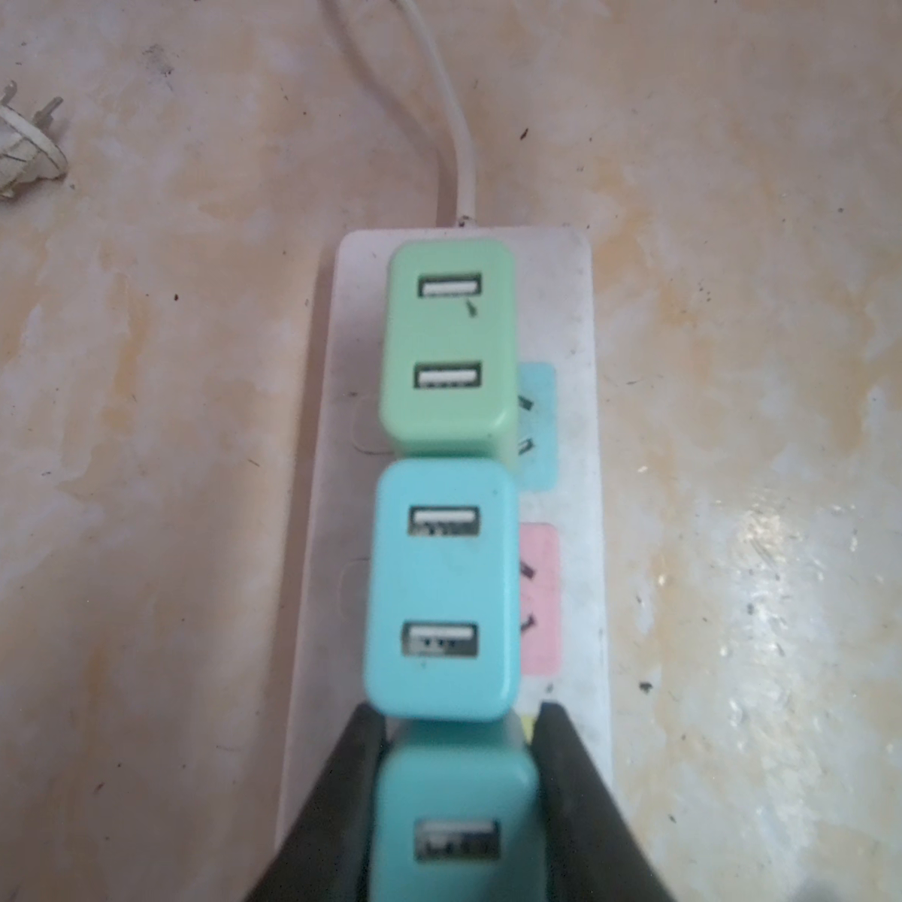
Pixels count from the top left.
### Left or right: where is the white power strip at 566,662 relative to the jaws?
right

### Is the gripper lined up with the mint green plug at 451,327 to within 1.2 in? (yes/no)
no

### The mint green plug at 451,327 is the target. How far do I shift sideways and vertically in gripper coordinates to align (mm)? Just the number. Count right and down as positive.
-1, -64

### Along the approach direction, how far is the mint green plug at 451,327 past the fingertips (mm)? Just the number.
32

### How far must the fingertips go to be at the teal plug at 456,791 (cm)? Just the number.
2.3

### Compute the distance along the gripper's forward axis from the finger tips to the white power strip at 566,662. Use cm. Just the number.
2.5

